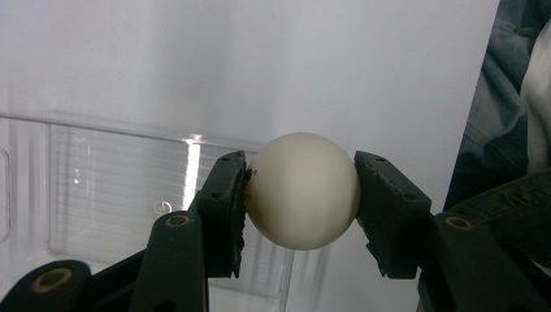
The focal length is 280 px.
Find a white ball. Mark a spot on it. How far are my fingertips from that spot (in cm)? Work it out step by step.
Where the fingertips would meet: pixel (299, 174), depth: about 11.4 cm
White ball: pixel (303, 185), depth: about 7.5 cm
Ahead = object depth - fingertip depth = 7.5 - 11.4 = -3.9 cm
Right of the fingertips: about -0.2 cm
Down from the fingertips: about 0.0 cm
Distance = sqrt(ahead^2 + right^2 + down^2) = sqrt((-3.9)^2 + (-0.2)^2 + 0.0^2) = 3.9 cm
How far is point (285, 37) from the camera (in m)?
0.24
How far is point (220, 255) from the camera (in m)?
0.07
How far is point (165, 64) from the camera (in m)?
0.26
